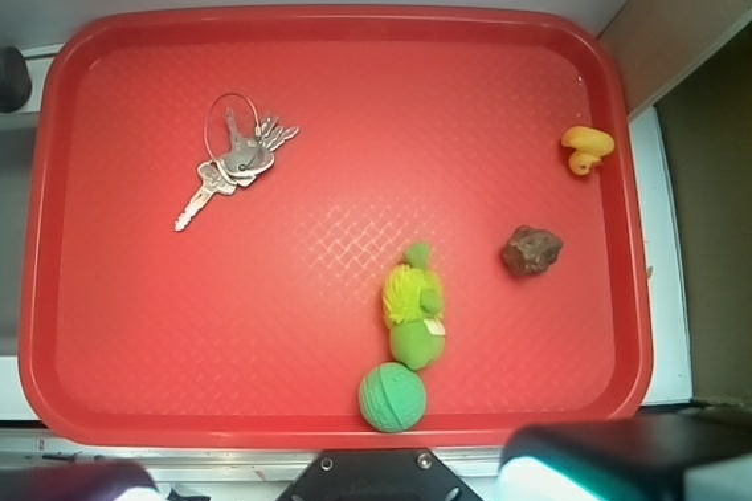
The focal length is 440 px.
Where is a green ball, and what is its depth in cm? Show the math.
Position in the image: (391, 396)
Edge pixels: (392, 363), (392, 432)
Size in the image = 432 - 363 = 69 px
Physical size ~ 4.0 cm
Distance from the camera = focal length * physical size / size in the image = 440 * 4.0 / 69 = 25.5 cm
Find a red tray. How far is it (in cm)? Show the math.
Position in the image: (82, 228)
Edge pixels: (28, 228), (640, 228)
Size in the image = 640 - 28 = 612 px
Physical size ~ 41.2 cm
Distance from the camera = focal length * physical size / size in the image = 440 * 41.2 / 612 = 29.6 cm
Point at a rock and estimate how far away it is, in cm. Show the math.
Position in the image: (532, 251)
Edge pixels: (514, 276), (546, 229)
Size in the image = sqrt((546 - 514)**2 + (276 - 229)**2) = 57 px
Physical size ~ 3.6 cm
Distance from the camera = focal length * physical size / size in the image = 440 * 3.6 / 57 = 27.8 cm
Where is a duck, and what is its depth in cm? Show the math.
Position in the image: (584, 149)
Edge pixels: (569, 128), (598, 162)
Size in the image = sqrt((598 - 569)**2 + (162 - 128)**2) = 45 px
Physical size ~ 3.1 cm
Distance from the camera = focal length * physical size / size in the image = 440 * 3.1 / 45 = 30.3 cm
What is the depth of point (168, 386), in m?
0.284
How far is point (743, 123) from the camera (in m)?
0.246
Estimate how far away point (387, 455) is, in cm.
26.7
